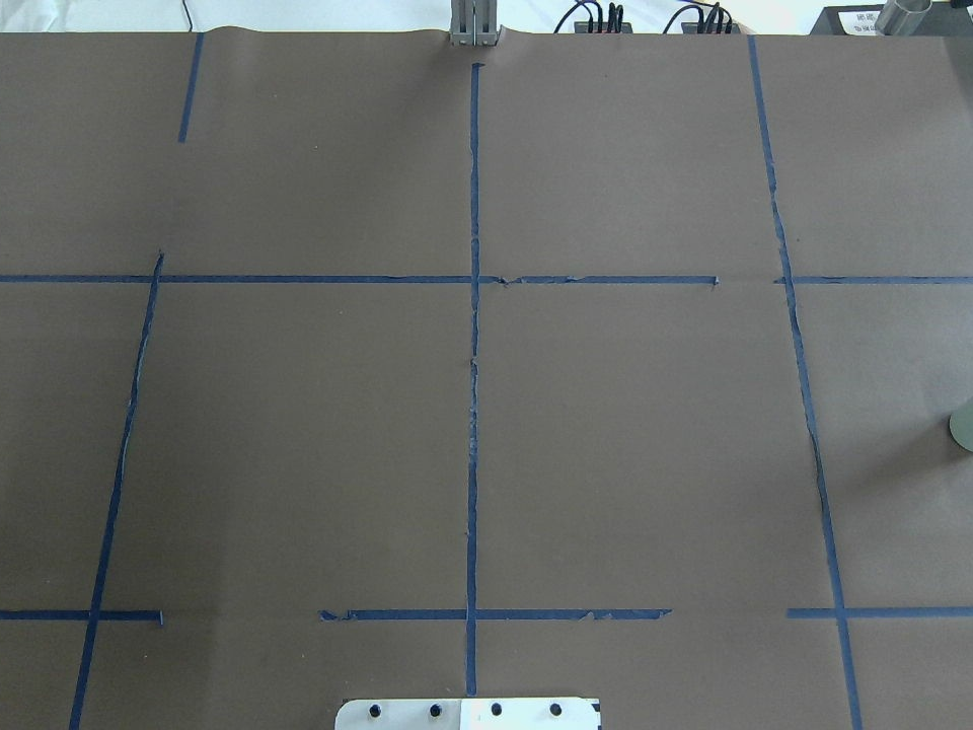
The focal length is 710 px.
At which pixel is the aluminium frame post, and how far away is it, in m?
(472, 22), 0.991 m
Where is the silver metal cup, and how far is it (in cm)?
(897, 17), 107.7 cm
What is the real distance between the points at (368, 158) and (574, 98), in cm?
30.1
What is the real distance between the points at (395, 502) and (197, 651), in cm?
25.3
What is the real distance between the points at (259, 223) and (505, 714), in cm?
65.8
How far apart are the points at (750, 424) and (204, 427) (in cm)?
63.8
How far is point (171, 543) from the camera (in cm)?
78.0
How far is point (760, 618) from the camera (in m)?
0.759
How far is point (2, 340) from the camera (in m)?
0.857
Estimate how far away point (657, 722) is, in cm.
71.8
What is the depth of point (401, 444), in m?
0.821
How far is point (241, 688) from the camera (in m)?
0.729
